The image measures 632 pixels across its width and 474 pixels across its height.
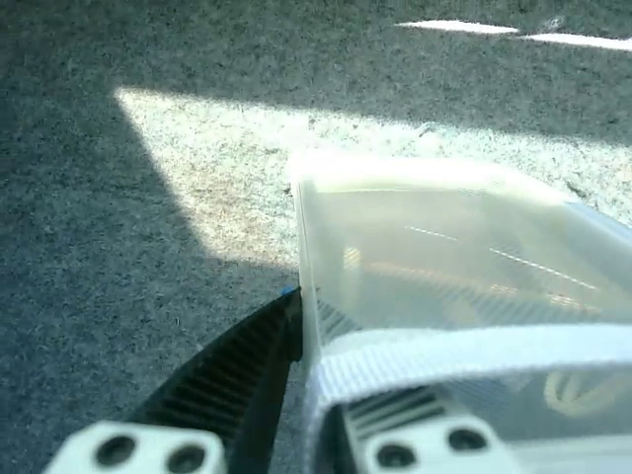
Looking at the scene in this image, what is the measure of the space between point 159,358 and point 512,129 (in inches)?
10.40

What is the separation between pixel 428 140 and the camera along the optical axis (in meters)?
0.289

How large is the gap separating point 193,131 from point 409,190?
0.474 feet

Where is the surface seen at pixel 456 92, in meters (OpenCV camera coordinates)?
(0.092, -0.095, 0.294)

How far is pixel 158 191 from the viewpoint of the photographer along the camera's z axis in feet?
0.940

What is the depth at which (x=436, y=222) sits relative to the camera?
24.7cm

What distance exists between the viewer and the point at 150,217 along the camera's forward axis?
28.4 cm

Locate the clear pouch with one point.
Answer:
[444, 248]

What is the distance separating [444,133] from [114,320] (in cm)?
23.9

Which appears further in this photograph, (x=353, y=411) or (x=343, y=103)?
(x=343, y=103)

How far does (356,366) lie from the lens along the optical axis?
94mm

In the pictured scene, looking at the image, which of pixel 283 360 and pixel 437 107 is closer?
pixel 283 360

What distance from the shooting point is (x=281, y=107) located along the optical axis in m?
0.294

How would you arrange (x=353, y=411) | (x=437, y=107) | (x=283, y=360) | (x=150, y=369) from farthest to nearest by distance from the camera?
(x=437, y=107), (x=150, y=369), (x=283, y=360), (x=353, y=411)

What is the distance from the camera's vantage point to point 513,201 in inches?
9.76

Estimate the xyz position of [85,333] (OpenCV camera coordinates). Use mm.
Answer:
(-142, 59, 274)

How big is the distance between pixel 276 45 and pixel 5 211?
206 millimetres

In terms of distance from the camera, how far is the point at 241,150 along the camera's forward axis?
0.951ft
